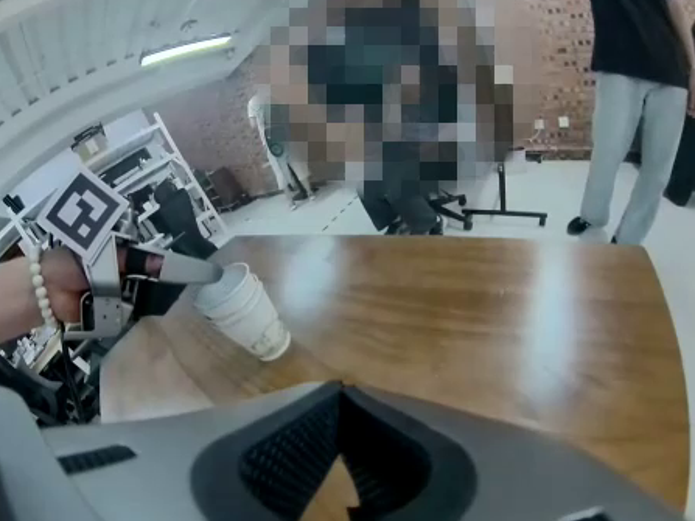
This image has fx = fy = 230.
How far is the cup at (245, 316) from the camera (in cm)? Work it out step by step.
True size: about 6.7 cm
Endpoints: (224, 333), (270, 298)
Apparent size = sqrt((270 - 224)^2 + (333 - 298)^2) = 58 px
Distance = focal length * true size / apparent size = 230 * 6.7 / 58 = 26.6 cm
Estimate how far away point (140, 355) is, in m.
0.423
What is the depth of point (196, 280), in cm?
23.7
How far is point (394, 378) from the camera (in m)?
0.214
